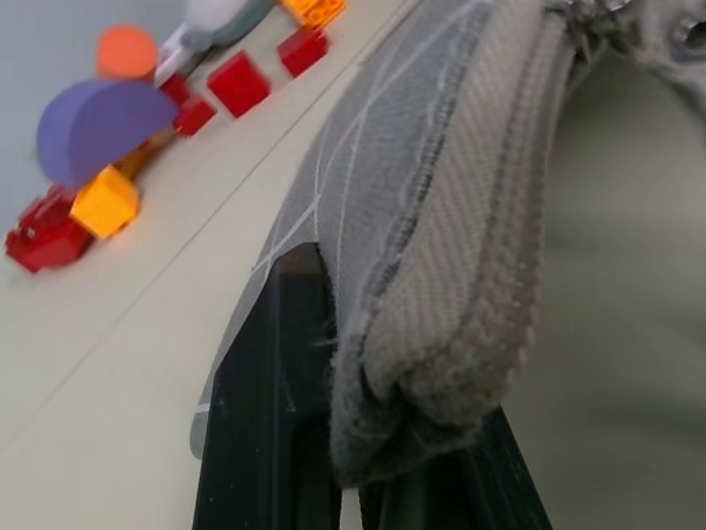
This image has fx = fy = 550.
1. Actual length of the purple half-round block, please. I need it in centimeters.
9.3 cm
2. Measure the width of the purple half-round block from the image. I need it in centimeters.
5.9 cm
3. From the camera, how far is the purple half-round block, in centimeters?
37.1 cm
